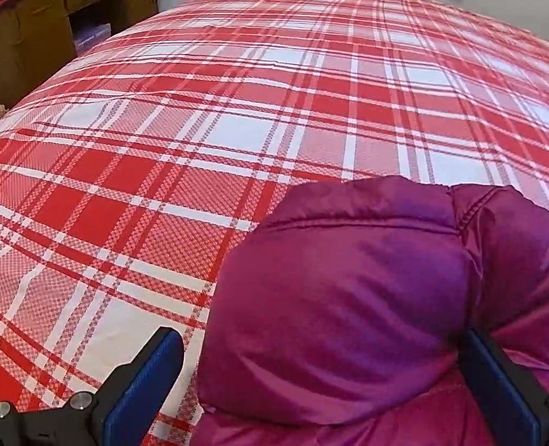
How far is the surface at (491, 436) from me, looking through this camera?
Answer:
approximately 6.8 cm
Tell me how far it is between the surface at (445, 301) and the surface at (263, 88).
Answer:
approximately 25.8 cm
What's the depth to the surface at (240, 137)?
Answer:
approximately 24.5 cm
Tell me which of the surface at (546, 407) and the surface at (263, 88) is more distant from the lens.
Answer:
the surface at (263, 88)
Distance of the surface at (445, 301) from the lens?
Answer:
approximately 9.5 cm
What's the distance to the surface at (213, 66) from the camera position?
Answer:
approximately 33.7 cm
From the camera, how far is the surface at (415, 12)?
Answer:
approximately 61.8 cm
